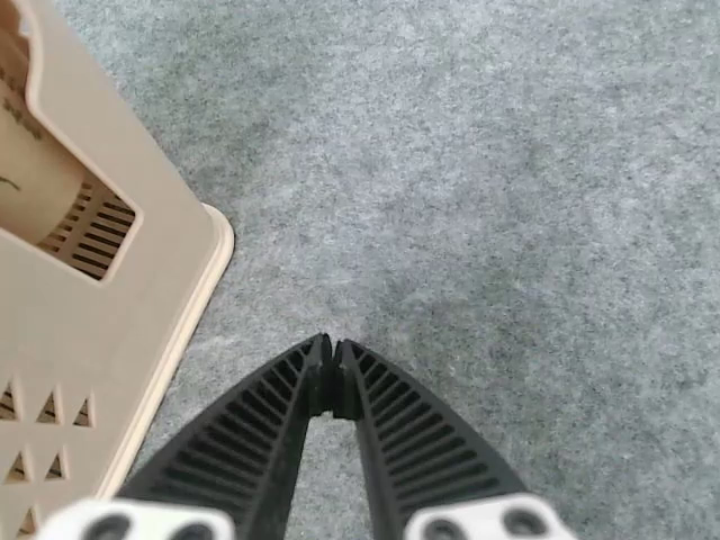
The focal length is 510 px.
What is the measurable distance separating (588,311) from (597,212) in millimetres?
39

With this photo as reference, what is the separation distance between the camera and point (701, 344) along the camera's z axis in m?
0.17

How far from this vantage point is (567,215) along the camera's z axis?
0.634 feet

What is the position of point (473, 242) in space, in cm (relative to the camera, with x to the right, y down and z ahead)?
(3.9, -1.1, 19.3)

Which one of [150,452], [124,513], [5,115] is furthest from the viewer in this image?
[150,452]

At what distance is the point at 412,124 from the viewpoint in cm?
21.5

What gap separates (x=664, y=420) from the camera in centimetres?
16.5

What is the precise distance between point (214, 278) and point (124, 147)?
0.07 m

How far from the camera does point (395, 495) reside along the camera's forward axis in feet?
0.26

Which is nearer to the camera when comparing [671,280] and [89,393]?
[89,393]

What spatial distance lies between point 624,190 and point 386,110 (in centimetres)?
10.1

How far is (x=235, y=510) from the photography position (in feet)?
0.25

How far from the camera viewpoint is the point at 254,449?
8.9 centimetres

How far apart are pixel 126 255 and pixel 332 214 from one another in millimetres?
82

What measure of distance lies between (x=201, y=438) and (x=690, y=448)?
0.497 feet

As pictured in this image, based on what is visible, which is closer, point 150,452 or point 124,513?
point 124,513

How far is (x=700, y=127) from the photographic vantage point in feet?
0.66

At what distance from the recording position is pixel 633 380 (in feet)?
0.56

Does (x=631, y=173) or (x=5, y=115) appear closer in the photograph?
(x=5, y=115)

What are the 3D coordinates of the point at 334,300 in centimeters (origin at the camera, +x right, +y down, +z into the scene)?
(-1.4, 1.1, 18.9)

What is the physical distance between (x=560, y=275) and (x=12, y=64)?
6.67 inches

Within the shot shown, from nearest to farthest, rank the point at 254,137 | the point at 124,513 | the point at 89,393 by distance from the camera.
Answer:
the point at 124,513 < the point at 89,393 < the point at 254,137

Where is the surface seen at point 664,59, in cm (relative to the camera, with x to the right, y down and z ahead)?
(12.3, -8.9, 21.4)
